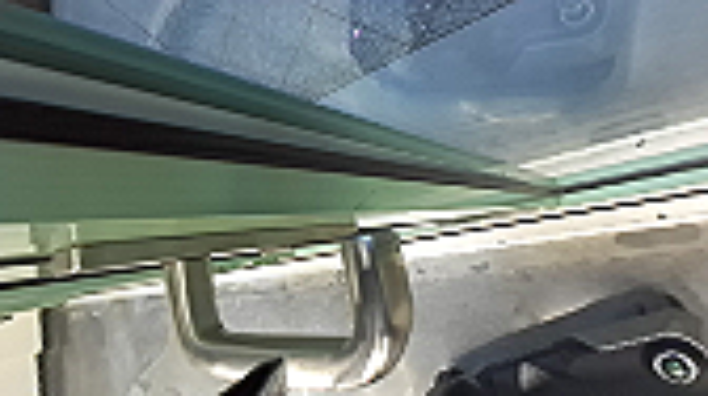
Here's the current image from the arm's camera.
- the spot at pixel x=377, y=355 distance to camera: 15 centimeters
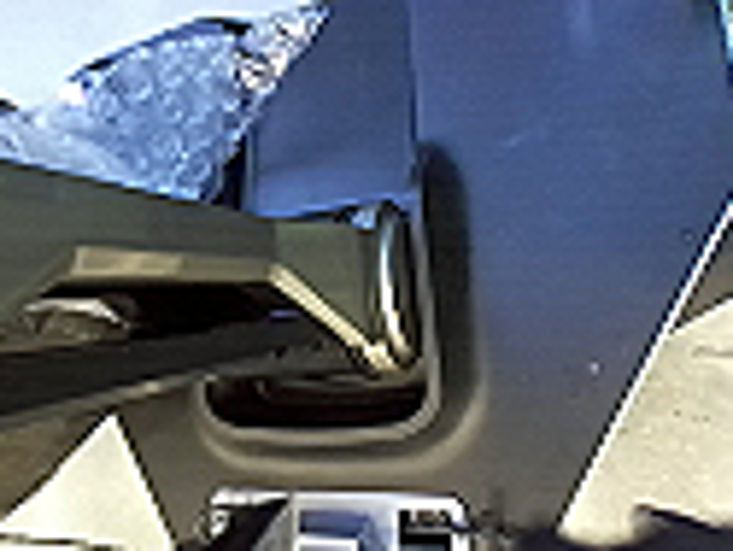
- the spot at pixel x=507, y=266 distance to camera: 38 centimeters
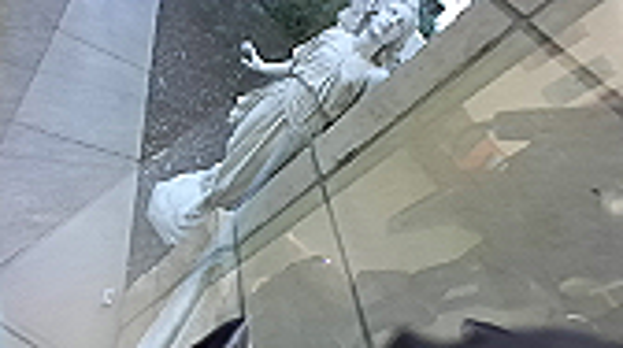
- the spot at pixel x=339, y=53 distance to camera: 110 centimeters
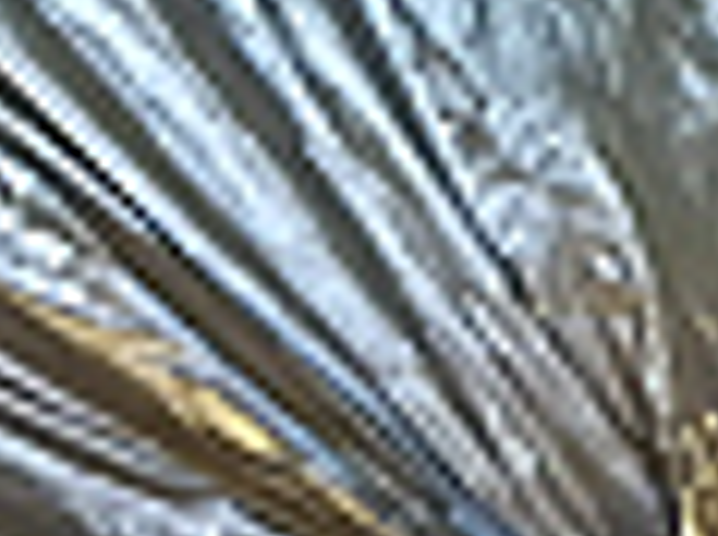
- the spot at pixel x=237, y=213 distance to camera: 13 centimeters
